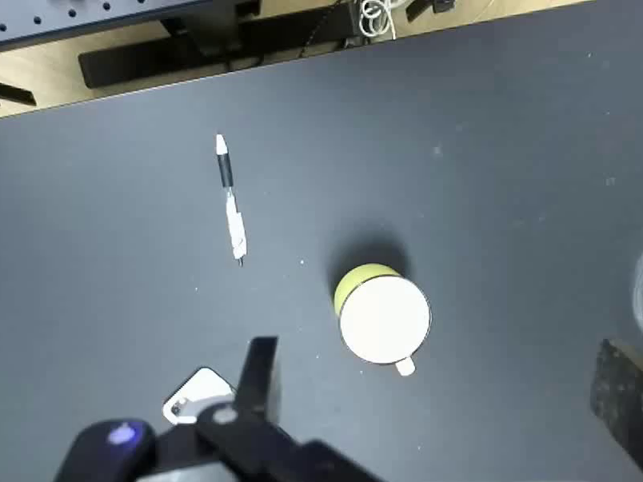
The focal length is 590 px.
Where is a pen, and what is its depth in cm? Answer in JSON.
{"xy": [237, 233], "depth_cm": 63.9}
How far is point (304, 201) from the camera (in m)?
0.641
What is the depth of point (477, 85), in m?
0.632
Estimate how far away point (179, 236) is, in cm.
63.4
